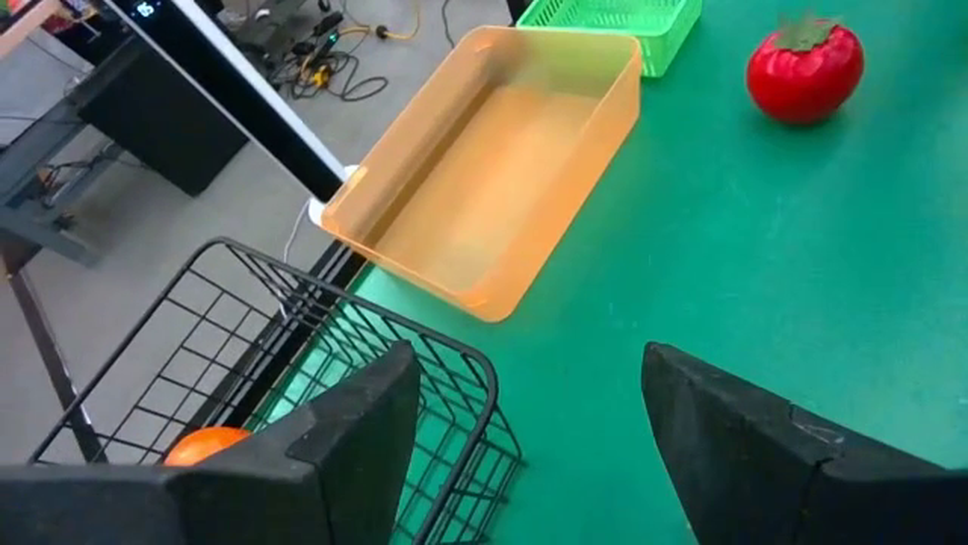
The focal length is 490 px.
Question: Could you tell me the side and height adjustment to line the gripper up with the fruit at pixel (805,68)?
Answer: Right 20.0 centimetres, then up 7.5 centimetres.

Question: How much approach distance remains between the fingertips and the fruit at pixel (805,68)?
Answer: About 25.5 centimetres.

